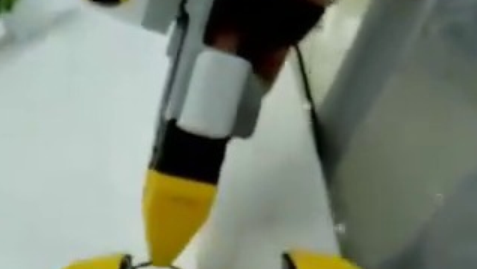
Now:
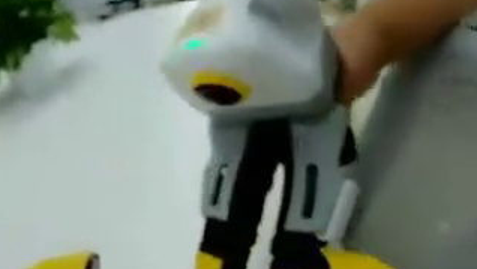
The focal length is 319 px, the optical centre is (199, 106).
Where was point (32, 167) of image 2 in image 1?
[15, 99]
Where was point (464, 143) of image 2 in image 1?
[460, 62]
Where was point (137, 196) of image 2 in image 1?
[112, 120]
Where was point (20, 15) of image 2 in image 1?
out of view
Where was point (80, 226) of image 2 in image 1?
[51, 149]
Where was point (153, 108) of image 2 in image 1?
[141, 42]
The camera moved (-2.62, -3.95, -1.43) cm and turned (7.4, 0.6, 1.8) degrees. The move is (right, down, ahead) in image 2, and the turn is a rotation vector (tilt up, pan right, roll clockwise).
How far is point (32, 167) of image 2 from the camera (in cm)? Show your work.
Same point in image 1: (15, 99)
Lens distortion: too large to triangulate
Estimated depth ~ 43.0 cm
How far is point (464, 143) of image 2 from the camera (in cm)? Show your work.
Same point in image 1: (460, 62)
Lens distortion: too large to triangulate
Estimated depth ~ 16.8 cm
